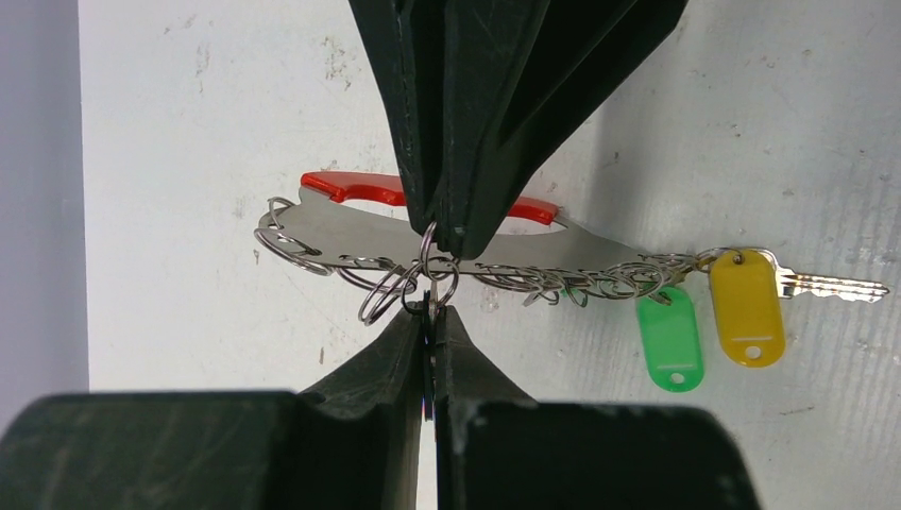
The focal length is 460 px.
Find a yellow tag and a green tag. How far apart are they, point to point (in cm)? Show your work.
Yellow tag: pixel (747, 308), depth ~ 17.6 cm
Green tag: pixel (669, 340), depth ~ 18.9 cm
Offset across the image ~ 2.8 cm
Depth offset = 18.9 - 17.6 = 1.3 cm
Total distance = sqrt(offset across the image**2 + depth offset**2) = sqrt(2.8**2 + 1.3**2) = 3.1 cm
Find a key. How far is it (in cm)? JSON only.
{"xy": [823, 285], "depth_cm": 17.3}
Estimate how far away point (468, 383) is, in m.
0.083
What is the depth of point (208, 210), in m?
0.367
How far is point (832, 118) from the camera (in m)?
0.166
